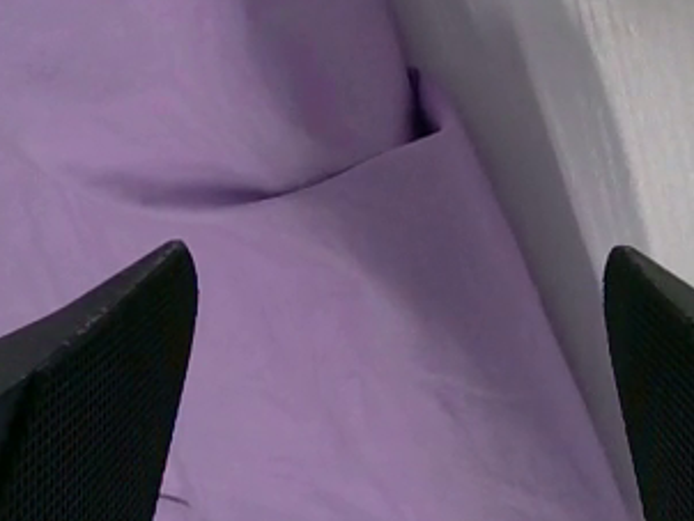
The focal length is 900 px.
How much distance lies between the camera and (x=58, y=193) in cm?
27.1

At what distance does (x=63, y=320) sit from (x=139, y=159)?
10.1cm

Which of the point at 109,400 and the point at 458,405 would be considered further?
the point at 458,405

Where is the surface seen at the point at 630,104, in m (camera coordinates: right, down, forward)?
(0.058, -0.032, 0.179)

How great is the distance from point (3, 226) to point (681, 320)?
247 millimetres

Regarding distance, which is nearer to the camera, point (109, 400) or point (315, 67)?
point (109, 400)

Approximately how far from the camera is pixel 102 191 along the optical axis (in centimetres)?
22.2

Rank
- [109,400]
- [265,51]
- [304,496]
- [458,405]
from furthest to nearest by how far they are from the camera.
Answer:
1. [304,496]
2. [458,405]
3. [265,51]
4. [109,400]

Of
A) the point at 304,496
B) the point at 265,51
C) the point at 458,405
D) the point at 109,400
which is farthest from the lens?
the point at 304,496

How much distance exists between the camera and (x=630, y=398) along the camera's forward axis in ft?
0.435

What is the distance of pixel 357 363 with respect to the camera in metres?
0.212

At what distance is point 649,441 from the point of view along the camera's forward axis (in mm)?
123

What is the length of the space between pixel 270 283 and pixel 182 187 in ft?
0.097

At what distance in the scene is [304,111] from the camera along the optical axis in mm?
183

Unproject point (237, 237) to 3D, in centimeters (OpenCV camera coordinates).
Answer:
(-2.4, -0.6, 20.4)

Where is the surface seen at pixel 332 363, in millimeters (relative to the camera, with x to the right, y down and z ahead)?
(-3, 24, 217)

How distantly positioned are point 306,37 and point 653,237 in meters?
0.086

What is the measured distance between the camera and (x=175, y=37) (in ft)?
0.592

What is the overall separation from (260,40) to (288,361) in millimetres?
84

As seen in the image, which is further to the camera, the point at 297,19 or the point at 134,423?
the point at 297,19

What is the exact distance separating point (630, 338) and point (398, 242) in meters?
0.069

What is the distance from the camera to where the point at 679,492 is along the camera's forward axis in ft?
0.362

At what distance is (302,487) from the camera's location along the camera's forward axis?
0.253 m
